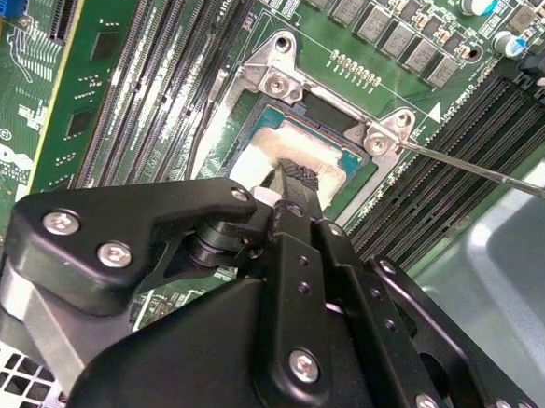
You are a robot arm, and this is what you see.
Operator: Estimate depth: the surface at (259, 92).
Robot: 14.1 centimeters.
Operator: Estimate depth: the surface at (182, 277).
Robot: 10.3 centimeters.
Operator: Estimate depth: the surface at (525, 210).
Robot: 16.1 centimeters.
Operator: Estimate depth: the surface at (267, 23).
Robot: 12.9 centimeters.
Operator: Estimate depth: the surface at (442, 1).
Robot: 12.6 centimeters.
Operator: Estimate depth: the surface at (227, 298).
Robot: 7.7 centimeters.
